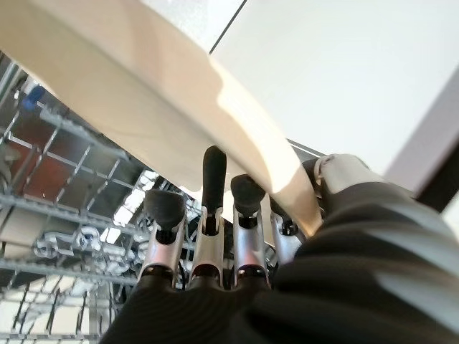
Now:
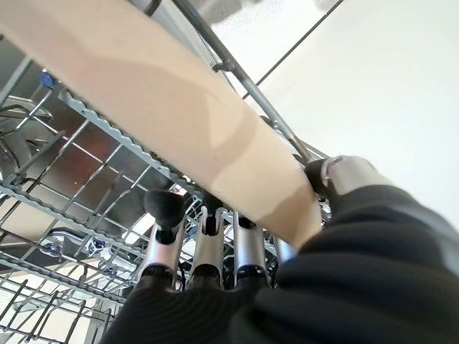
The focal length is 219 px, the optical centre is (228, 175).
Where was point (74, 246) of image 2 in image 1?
[66, 244]
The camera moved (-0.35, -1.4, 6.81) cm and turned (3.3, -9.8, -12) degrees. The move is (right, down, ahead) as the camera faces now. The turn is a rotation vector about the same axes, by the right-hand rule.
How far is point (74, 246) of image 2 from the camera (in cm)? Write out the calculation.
In image 1: (66, 244)
Lens distortion: small
Without the rotation = (66, 244) rotated by (-3.3, 9.8, 12) degrees = (105, 221)
Shift in x = 105 − 74 = 31 px
Pixels from centre = 105 − 228 = -123 px
Depth = (focal length × move right − pixels from centre × move ahead) / shift = (219 × (-0.35) − (-123) × 6.81) / 31 = (-76.65 − (-837.63)) / 31 = 760.98 / 31 = 24.5 cm
